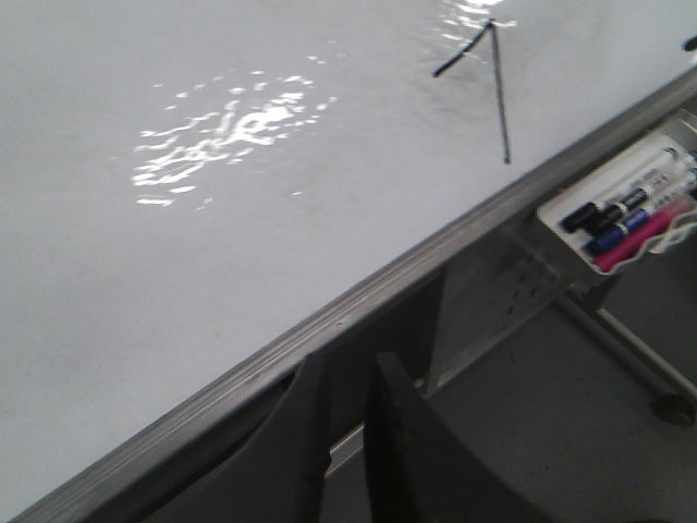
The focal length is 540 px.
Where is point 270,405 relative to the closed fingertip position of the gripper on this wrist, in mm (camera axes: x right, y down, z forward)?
(-41, 55, 171)

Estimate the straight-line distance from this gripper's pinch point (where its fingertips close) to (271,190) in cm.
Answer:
16.5

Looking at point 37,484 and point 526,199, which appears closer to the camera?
point 37,484

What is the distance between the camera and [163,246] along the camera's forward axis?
9.74 inches

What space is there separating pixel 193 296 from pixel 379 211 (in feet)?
0.351

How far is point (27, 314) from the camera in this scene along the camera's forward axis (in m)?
0.227

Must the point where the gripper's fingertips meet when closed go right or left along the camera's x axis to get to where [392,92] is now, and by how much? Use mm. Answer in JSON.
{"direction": "right", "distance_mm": 23}

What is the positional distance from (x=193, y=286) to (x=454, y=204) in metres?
0.154

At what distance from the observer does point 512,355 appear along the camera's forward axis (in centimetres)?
115.8

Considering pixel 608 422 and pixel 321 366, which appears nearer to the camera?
pixel 321 366

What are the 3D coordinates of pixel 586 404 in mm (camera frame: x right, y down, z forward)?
(476, 331, 1087)

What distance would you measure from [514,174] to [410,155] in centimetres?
7.4

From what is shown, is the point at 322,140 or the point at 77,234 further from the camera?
the point at 322,140

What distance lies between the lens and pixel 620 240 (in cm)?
48.0

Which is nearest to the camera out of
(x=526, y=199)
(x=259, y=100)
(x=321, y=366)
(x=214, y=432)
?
(x=321, y=366)

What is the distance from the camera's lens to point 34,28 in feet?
0.697

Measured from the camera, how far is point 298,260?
27.8 cm

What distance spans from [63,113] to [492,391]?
3.437 ft

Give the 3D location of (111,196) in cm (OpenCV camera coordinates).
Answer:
(-10.3, -1.9, 23.4)

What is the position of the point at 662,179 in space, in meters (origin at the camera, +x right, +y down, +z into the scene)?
(0.295, -0.057, 0.511)

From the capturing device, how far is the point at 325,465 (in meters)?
0.118

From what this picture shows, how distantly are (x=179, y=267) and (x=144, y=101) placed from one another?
0.075 metres

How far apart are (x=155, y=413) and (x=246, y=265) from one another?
0.082m

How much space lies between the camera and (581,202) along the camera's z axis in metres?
0.503

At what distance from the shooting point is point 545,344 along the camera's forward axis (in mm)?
1170

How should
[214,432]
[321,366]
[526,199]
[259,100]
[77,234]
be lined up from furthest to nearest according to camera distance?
1. [526,199]
2. [214,432]
3. [259,100]
4. [77,234]
5. [321,366]

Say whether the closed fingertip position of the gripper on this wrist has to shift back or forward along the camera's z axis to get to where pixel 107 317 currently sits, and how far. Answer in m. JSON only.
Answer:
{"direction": "forward", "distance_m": 0.125}
